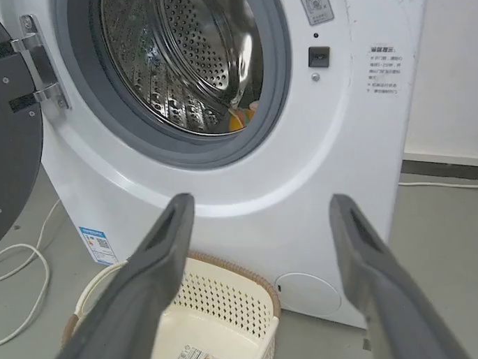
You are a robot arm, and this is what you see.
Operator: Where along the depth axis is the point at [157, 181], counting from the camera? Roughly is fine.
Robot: 58 cm
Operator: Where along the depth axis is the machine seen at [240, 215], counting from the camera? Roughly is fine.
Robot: 52 cm
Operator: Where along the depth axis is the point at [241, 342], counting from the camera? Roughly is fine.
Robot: 61 cm
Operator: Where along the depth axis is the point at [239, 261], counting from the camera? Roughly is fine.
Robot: 59 cm
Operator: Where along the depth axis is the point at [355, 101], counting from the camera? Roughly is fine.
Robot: 36 cm
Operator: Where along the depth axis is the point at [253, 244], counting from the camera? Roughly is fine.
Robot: 55 cm
